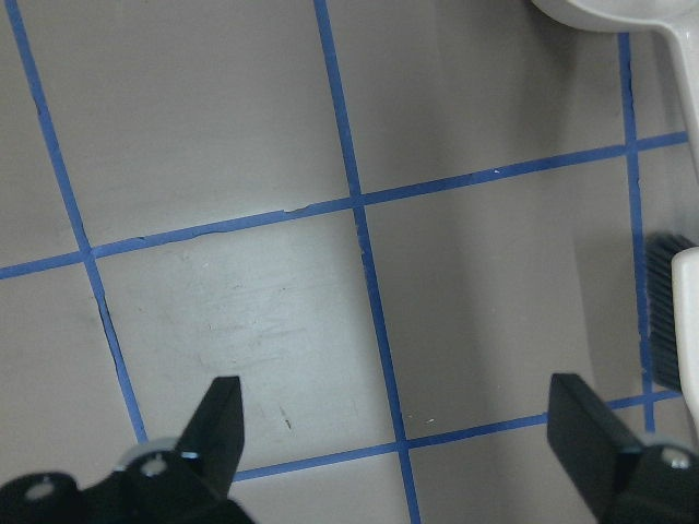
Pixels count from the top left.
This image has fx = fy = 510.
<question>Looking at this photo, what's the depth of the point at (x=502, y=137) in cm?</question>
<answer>43.4cm.</answer>
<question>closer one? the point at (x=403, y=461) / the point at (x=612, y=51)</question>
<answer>The point at (x=612, y=51).</answer>
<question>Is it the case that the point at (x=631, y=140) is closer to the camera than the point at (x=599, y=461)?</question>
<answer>No.</answer>
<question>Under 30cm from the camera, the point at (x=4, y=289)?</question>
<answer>No.</answer>
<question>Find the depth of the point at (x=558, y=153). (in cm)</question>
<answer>43.8cm.</answer>
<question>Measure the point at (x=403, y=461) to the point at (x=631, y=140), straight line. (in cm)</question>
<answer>35.8cm.</answer>
